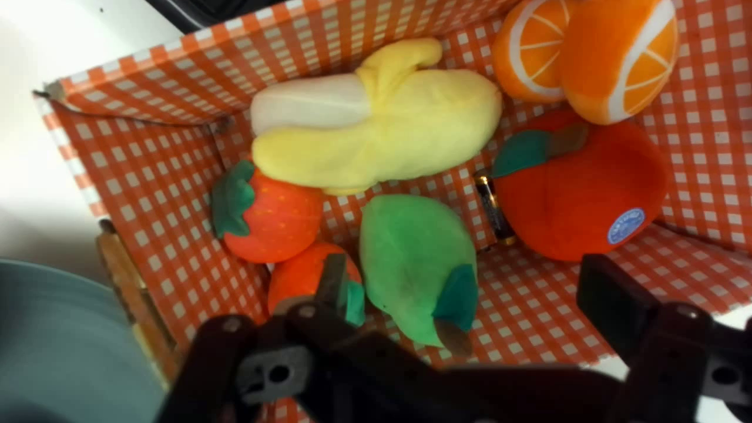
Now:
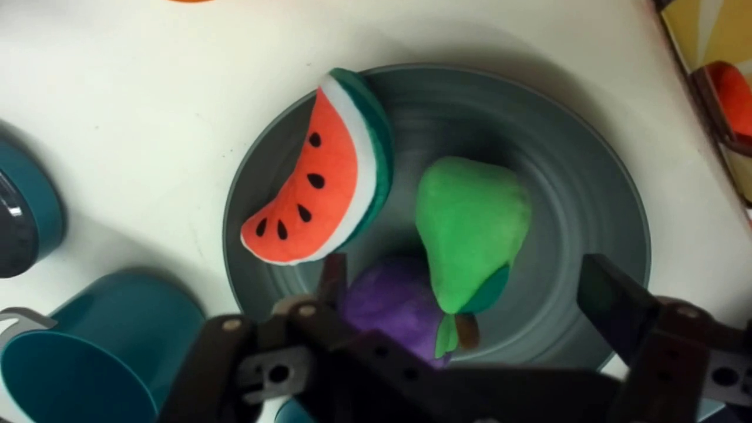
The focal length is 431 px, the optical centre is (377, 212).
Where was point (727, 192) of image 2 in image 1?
hidden
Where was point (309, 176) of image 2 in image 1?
out of view
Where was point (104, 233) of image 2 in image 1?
out of view
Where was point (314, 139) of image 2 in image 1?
out of view
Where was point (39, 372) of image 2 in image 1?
out of view
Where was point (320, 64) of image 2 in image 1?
out of view
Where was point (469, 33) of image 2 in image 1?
[91, 228]
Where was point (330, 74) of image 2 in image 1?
out of view
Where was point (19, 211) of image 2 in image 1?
out of view
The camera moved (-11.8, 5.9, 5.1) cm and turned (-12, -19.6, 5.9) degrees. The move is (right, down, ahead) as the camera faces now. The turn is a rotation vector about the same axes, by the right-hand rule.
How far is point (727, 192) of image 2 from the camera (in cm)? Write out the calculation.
Match in image 1: hidden, so can't triangulate
Estimated depth ~ 23.9 cm
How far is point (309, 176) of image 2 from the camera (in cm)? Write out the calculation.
Match in image 1: out of view, so can't triangulate
Estimated depth ~ 21.5 cm
